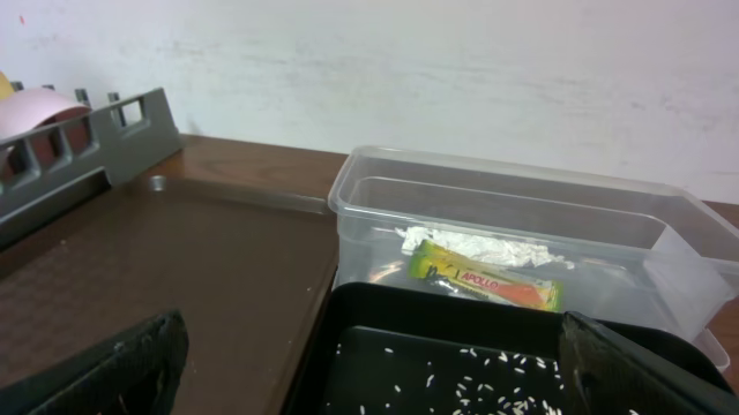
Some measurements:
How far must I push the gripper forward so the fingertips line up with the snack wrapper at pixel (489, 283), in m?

Estimated 0.183 m.

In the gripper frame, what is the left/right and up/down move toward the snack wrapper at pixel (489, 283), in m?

The gripper should go 0.100 m to the right and 0.115 m down.

